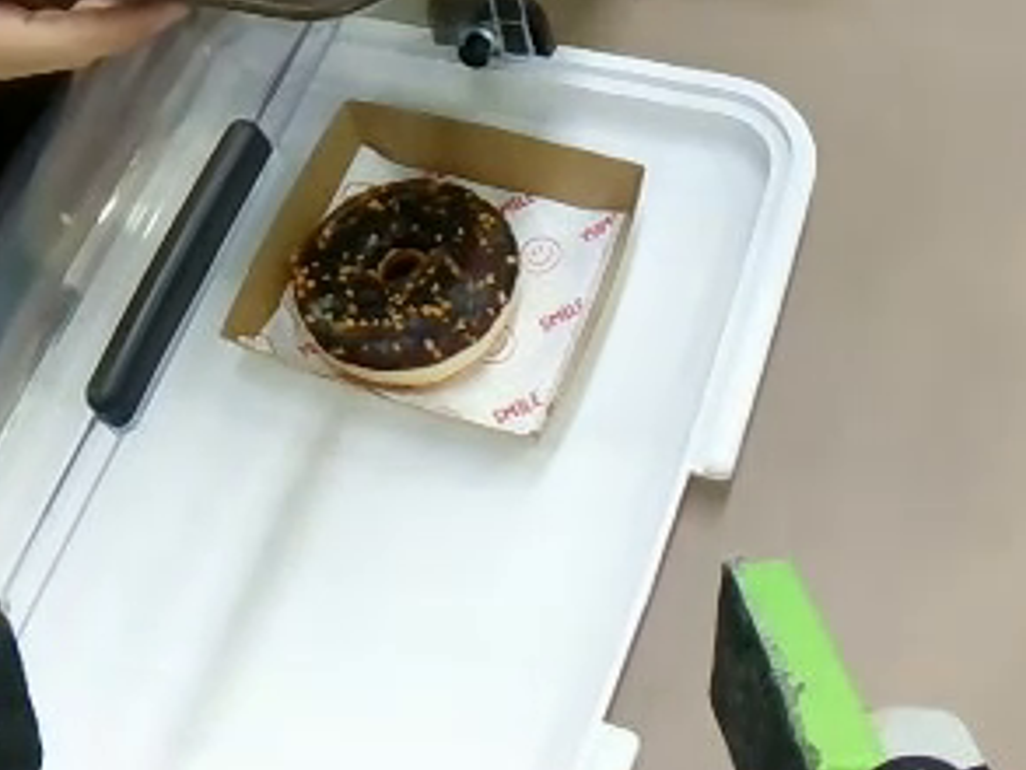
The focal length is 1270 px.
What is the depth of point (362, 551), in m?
0.481
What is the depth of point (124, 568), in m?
0.500
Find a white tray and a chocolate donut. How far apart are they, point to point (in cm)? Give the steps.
White tray: at (327, 617), depth ~ 46.9 cm
Chocolate donut: at (404, 281), depth ~ 51.1 cm
Offset across the image ~ 13.1 cm
Depth offset = 51.1 - 46.9 = 4.2 cm
Total distance = sqrt(offset across the image**2 + depth offset**2) = sqrt(13.1**2 + 4.2**2) = 13.8 cm
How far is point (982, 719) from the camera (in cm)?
39.2
